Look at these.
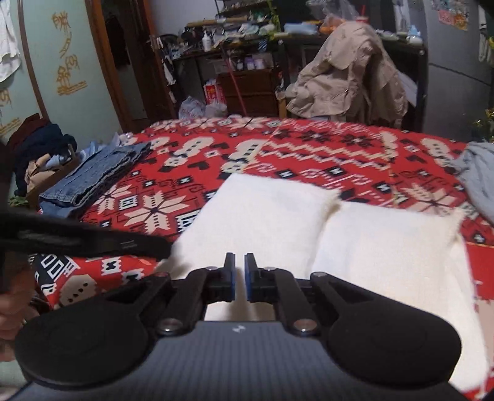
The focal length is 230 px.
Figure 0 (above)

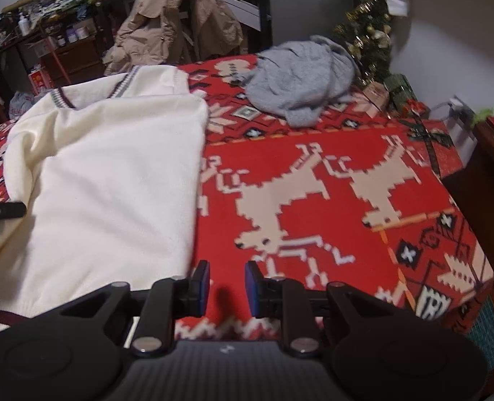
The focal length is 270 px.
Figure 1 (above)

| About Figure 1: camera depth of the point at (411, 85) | 1015 millimeters |
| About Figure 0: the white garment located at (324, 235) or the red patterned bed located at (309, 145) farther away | The red patterned bed |
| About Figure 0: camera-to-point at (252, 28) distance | 1399 millimeters |
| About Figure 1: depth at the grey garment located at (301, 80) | 350 millimeters |
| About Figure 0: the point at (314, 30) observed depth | 1073 millimeters |
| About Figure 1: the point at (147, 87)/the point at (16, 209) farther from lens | The point at (147, 87) |
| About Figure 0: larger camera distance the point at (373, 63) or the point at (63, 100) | The point at (63, 100) |
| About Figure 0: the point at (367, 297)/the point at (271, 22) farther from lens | The point at (271, 22) |
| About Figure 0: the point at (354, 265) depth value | 167 millimeters |
